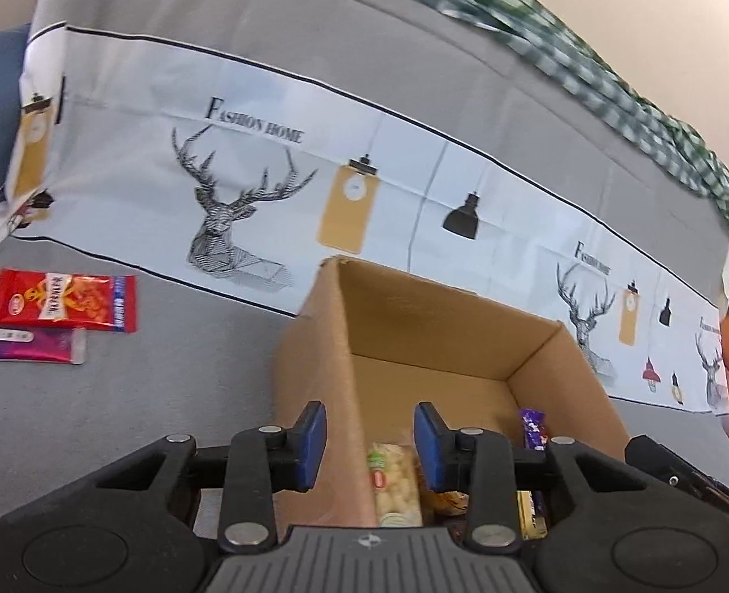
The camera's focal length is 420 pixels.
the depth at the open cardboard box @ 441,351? about 41.8 cm
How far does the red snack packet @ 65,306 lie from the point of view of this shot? about 29.4 cm
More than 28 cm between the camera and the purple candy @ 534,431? yes
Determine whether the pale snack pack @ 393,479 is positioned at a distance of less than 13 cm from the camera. no
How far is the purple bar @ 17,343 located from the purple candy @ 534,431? about 47.2 cm
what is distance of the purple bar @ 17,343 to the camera about 24.5 cm
